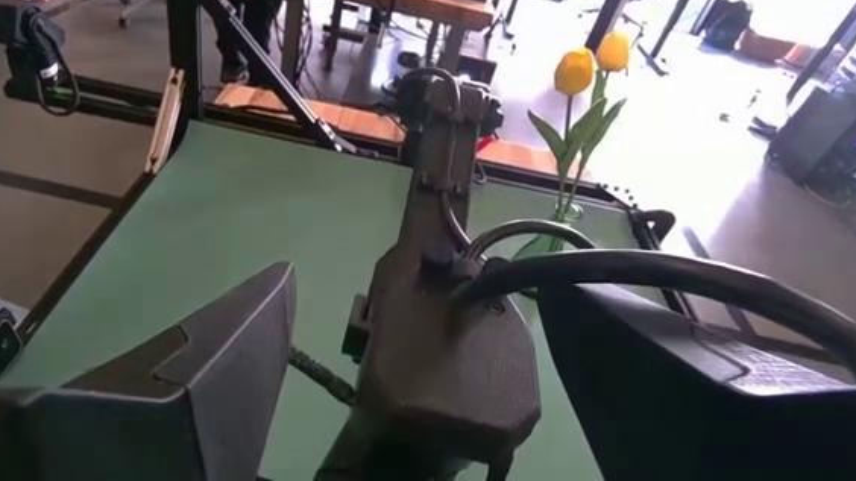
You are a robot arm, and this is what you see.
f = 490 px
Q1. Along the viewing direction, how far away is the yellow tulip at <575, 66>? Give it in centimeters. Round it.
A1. 43 centimeters or so.

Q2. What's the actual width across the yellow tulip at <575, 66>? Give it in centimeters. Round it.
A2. It measures about 3 centimeters.

